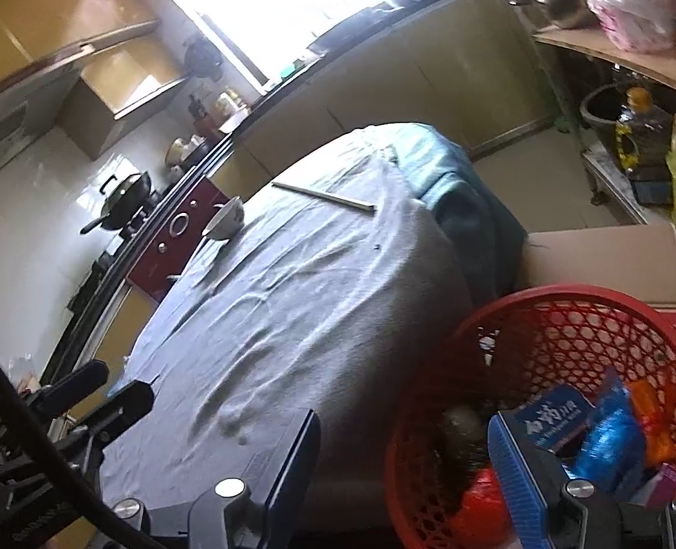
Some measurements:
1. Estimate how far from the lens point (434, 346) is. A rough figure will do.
Roughly 11 inches from the viewpoint.
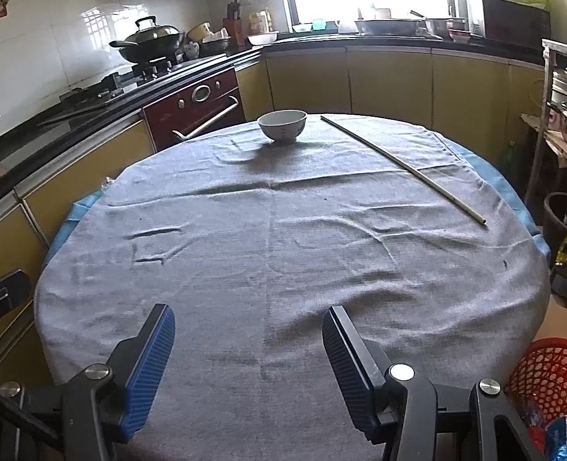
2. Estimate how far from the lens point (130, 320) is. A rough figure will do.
Roughly 13 inches from the viewpoint.
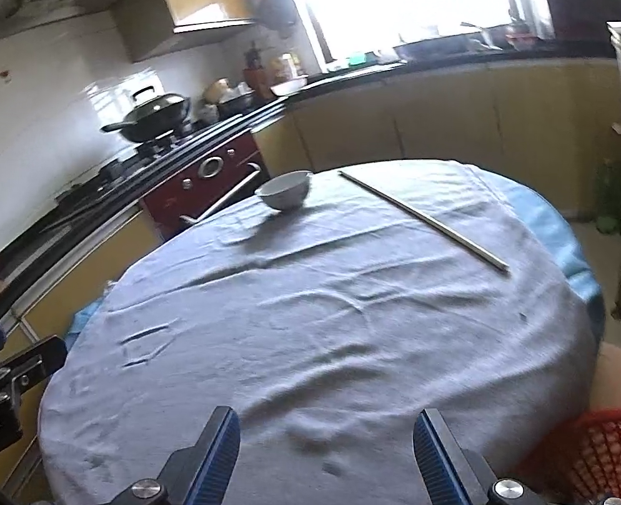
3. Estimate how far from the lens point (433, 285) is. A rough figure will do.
Roughly 16 inches from the viewpoint.
